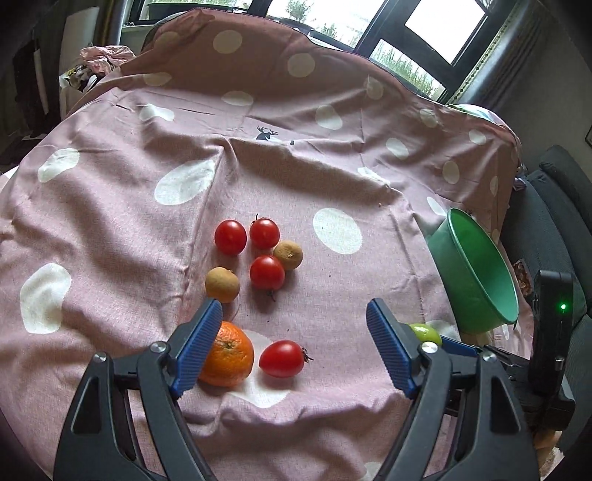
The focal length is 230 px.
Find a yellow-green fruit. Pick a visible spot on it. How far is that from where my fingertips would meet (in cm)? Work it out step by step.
Where the fingertips would meet: pixel (296, 301), depth ≈ 13.1 cm
Yellow-green fruit: pixel (222, 286), depth ≈ 15.2 cm
Forward = object depth - fingertip depth = 15.2 - 13.1 = 2.1 cm
Right of the fingertips ≈ -5.2 cm
Down from the fingertips ≈ -0.4 cm
Total distance = √(forward² + right² + down²) = √(2.1² + (-5.2)² + (-0.4)²) = 5.6 cm
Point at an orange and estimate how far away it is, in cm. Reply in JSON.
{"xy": [229, 361], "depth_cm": 10.9}
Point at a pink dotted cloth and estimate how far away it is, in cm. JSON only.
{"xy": [239, 119], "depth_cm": 33.7}
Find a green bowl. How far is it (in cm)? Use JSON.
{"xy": [451, 248], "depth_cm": 23.1}
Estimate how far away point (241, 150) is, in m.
0.25
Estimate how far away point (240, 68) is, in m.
0.38
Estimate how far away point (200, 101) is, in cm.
33.1
